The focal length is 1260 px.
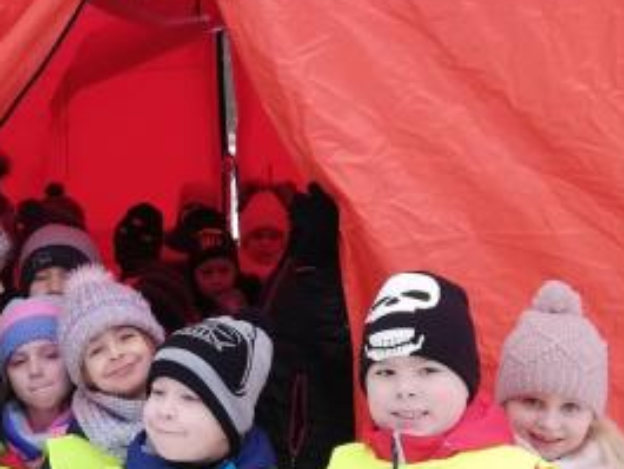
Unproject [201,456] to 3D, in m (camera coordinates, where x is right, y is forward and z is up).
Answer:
(-0.18, 2.02, -0.36)

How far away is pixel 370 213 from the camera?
2623mm

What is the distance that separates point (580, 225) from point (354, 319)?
498mm

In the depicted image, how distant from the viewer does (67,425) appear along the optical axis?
2502 mm

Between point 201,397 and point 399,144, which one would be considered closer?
point 201,397

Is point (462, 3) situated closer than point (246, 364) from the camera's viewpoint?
No

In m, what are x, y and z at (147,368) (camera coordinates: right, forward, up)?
(-0.32, 2.46, -0.26)

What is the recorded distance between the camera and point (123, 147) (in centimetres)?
587

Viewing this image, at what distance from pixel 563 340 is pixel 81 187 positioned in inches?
155

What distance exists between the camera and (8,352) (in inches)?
101

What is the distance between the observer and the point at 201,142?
5.93m

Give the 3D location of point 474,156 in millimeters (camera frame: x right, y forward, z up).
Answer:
(327, 2653, 157)

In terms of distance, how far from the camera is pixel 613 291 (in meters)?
2.67

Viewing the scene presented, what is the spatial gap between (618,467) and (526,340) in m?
0.25

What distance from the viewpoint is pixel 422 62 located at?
2.67 meters

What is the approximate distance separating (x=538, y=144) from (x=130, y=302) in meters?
0.90

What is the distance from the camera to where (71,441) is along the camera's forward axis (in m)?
2.28

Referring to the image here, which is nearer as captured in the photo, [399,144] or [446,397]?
[446,397]

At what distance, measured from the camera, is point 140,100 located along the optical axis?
587cm

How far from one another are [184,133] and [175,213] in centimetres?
38

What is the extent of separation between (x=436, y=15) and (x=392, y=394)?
1068 millimetres
